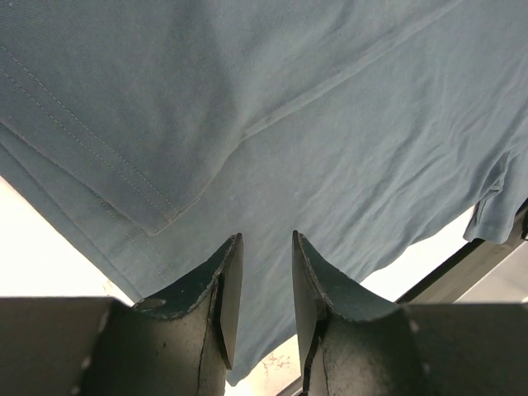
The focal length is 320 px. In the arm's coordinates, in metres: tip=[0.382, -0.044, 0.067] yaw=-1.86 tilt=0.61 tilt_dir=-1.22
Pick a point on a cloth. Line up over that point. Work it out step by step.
Cloth: at (171, 127)
Where the gripper would land: (218, 187)
Error right in the picture ≈ -0.023 m
Error up in the picture ≈ 0.041 m
Picture right, in the arm's axes = (cos(yaw), sin(yaw)) = (cos(-1.86), sin(-1.86)) = (-0.285, -0.958)
Picture up, in the arm's axes = (-sin(yaw), cos(yaw)) = (0.958, -0.285)
Move = error right * picture right + error up * picture up = -0.023 * (-0.285, -0.958) + 0.041 * (0.958, -0.285) = (0.046, 0.010) m
Goal = tip + move = (0.382, -0.044) + (0.046, 0.010) = (0.428, -0.034) m
Distance to move = sqrt(0.046^2 + 0.010^2) = 0.047 m
Lined up already (within 0.02 m)? 0.047 >= 0.02, so no
